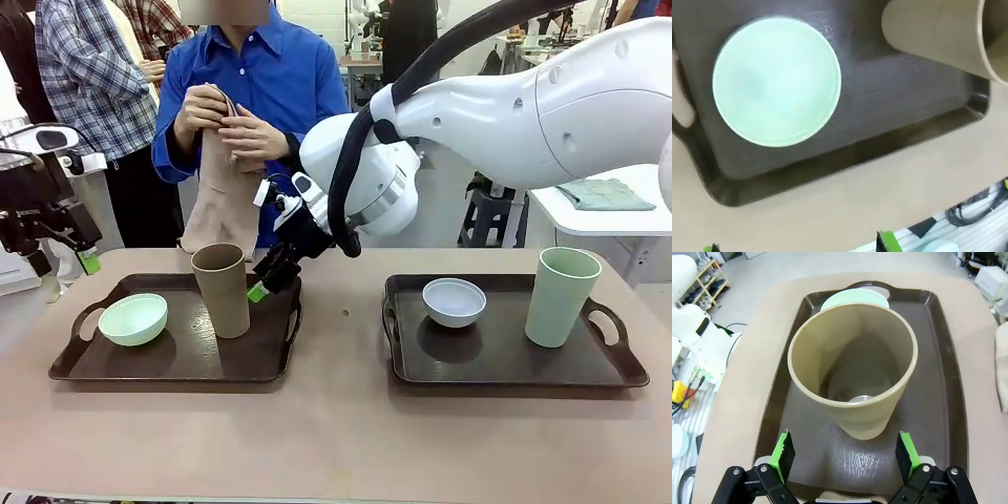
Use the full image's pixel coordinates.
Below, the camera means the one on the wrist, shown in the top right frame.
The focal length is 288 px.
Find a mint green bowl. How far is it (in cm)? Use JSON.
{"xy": [777, 82], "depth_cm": 27.5}
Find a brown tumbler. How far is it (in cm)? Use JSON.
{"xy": [958, 24], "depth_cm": 17.6}
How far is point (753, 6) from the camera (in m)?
0.261
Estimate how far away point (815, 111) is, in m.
0.274
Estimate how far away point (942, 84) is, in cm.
35.7
